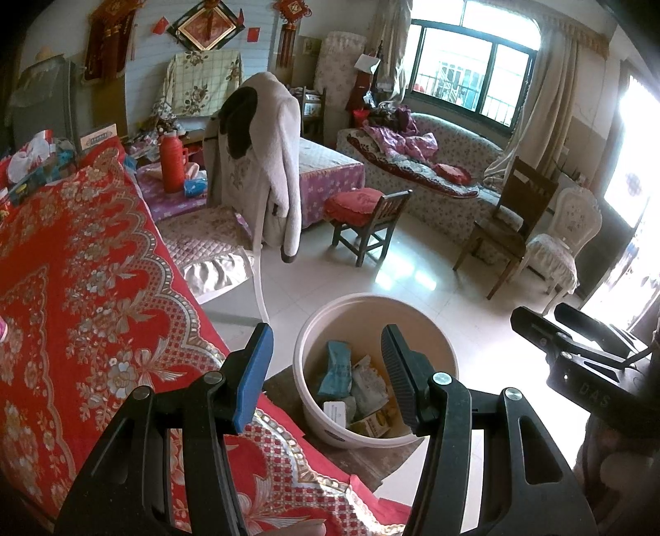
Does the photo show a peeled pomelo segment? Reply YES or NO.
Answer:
NO
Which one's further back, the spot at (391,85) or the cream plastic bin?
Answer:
the spot at (391,85)
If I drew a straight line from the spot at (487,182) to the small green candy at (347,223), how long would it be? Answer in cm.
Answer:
can't see any small green candy
